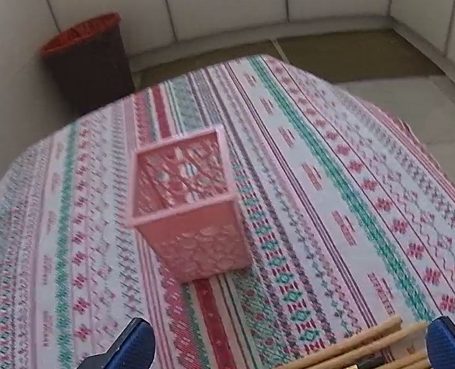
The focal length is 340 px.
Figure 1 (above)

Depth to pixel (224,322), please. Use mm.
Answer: roughly 256 mm
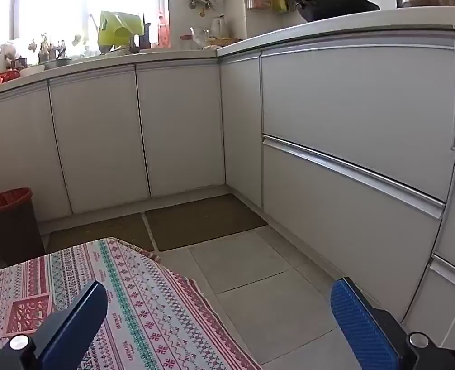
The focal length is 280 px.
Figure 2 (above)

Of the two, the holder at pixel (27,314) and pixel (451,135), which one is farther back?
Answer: pixel (451,135)
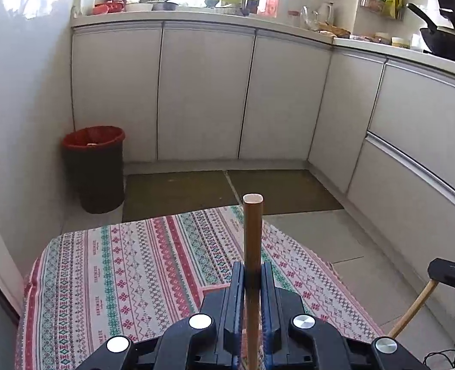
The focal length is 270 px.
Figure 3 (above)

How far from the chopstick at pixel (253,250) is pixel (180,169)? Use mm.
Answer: roughly 1238 mm
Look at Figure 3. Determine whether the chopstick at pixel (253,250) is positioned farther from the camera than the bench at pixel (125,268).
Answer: no
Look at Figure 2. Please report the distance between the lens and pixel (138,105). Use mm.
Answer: roughly 1182 mm
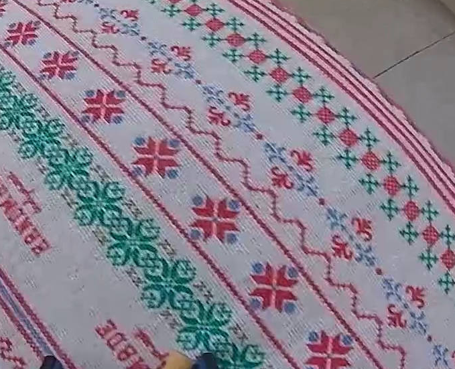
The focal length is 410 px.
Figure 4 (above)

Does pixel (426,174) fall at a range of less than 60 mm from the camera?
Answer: no
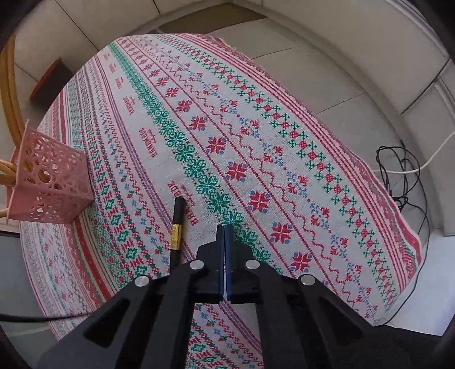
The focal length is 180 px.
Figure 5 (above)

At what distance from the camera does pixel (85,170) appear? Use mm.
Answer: roughly 158 mm
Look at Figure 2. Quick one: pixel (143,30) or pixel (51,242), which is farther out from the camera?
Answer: pixel (143,30)
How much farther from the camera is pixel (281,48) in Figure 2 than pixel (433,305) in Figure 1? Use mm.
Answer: 594 mm
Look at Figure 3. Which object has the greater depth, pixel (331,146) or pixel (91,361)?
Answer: pixel (331,146)
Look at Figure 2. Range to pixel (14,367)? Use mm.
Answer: roughly 45 mm
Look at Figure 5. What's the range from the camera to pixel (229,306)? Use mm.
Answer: roughly 114 mm
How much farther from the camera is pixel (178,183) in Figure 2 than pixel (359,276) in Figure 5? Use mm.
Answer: 1291 mm
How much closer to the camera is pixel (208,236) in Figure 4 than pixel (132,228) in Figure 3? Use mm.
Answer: 413 mm
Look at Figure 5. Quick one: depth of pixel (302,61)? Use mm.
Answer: roughly 451 mm
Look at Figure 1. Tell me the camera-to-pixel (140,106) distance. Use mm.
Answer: roughly 492 mm
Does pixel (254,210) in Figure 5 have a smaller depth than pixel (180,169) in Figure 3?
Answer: yes
